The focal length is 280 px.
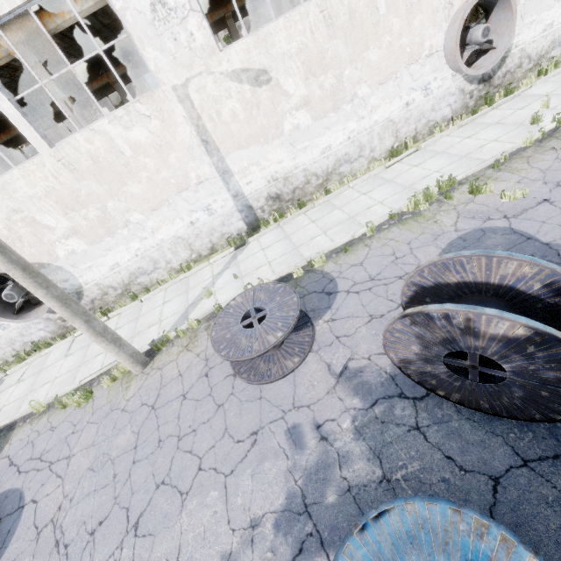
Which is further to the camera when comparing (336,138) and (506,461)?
(336,138)

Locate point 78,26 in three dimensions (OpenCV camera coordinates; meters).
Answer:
(-10.41, -13.08, 14.45)

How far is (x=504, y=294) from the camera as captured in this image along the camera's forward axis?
131 inches

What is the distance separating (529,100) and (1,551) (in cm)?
1854

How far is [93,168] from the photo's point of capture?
28.9 ft

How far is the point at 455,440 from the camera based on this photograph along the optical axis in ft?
12.1

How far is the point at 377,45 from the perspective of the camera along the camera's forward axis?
29.6ft

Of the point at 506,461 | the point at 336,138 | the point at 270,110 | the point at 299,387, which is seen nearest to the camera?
the point at 506,461

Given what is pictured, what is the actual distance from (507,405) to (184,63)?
10.6 m

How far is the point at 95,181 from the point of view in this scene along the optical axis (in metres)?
9.01

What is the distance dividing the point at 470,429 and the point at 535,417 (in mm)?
727

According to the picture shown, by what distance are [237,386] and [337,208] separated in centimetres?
678

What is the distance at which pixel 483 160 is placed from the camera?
8203mm

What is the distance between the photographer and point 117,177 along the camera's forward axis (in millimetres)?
9094

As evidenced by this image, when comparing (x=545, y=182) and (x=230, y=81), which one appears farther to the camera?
(x=230, y=81)

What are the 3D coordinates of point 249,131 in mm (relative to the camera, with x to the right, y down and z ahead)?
(-1041, -4970, 9383)

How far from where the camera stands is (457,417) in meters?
3.87

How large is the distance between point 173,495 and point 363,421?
3.41 metres

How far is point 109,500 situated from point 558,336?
712 cm

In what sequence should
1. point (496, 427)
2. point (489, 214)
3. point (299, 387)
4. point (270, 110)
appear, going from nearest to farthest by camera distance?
point (496, 427)
point (299, 387)
point (489, 214)
point (270, 110)

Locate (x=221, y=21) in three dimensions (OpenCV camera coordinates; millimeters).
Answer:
(-4515, -19767, 21406)

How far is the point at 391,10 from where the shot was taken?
8.66m

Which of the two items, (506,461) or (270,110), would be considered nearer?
(506,461)
